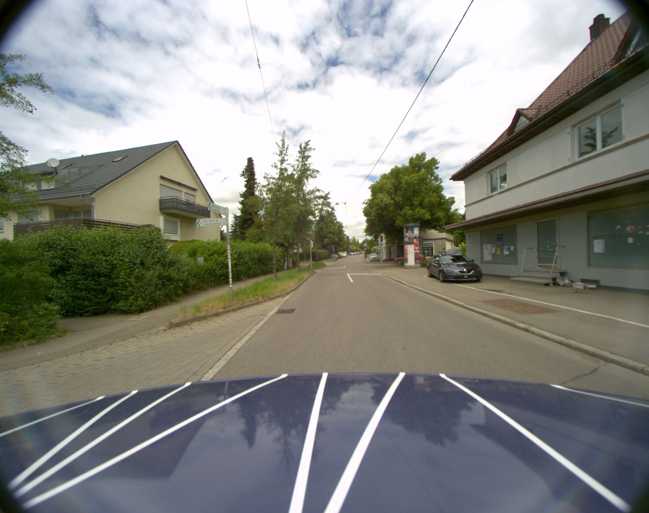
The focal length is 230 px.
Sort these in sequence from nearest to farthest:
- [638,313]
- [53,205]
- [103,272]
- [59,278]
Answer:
[638,313] → [103,272] → [59,278] → [53,205]

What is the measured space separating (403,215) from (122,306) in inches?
991

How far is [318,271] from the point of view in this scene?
23387 mm

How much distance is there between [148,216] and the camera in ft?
59.6

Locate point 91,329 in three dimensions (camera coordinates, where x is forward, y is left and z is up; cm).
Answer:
(675, 694, -207)

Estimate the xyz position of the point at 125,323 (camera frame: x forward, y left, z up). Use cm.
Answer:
(701, 616, -199)

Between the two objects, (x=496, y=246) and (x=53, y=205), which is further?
(x=53, y=205)

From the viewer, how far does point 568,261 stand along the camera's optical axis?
8.46 meters

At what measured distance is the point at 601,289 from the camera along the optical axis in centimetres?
747

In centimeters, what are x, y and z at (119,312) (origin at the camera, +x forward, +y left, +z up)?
(745, 673, -173)

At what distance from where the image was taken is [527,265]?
1026cm

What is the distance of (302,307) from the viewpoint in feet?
24.8

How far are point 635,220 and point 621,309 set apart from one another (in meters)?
2.88

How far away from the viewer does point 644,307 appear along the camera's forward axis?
5826mm

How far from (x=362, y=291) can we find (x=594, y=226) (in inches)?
327

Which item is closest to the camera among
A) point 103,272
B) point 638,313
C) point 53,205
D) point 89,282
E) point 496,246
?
point 638,313

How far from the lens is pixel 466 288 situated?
34.0 ft

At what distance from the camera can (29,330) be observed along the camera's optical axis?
5410 millimetres

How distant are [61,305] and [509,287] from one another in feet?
56.1

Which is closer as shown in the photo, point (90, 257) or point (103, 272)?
point (103, 272)

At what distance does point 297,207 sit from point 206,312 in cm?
1016

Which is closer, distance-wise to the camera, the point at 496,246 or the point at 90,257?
the point at 90,257

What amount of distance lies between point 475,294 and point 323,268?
2064 cm
